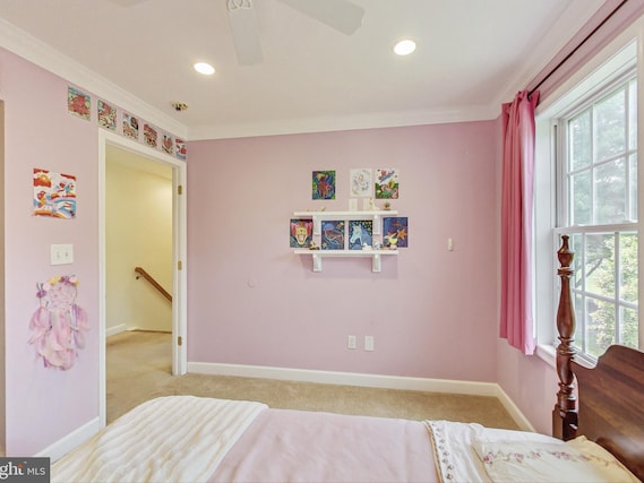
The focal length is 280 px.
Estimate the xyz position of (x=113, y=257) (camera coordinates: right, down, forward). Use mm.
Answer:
(-3091, 240, 4380)

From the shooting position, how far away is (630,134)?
1.22 m

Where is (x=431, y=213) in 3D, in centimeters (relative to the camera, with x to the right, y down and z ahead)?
(98, -25, 247)

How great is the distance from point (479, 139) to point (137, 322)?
5206 millimetres

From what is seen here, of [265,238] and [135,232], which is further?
[135,232]

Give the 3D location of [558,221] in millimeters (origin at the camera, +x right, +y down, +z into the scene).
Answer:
(1512, -129, 1748)

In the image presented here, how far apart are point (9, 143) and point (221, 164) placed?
1.47 m

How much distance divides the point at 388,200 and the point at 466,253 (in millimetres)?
819

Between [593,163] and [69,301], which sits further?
[69,301]

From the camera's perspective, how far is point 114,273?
442 cm

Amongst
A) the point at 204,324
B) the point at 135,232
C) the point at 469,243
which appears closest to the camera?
the point at 469,243

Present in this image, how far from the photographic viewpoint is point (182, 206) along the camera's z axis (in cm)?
293

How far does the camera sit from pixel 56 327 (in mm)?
1816

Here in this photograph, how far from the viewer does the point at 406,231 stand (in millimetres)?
2515

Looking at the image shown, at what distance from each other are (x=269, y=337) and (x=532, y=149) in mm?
2600

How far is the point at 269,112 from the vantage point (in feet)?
8.36

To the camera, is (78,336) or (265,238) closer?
(78,336)

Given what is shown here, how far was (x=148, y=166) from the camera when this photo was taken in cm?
413

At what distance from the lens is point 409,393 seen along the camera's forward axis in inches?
96.4

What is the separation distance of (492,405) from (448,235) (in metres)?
1.41

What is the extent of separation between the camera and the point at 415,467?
892mm

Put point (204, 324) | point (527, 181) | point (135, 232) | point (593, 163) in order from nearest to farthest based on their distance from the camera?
1. point (593, 163)
2. point (527, 181)
3. point (204, 324)
4. point (135, 232)

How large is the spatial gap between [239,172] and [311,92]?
3.61ft
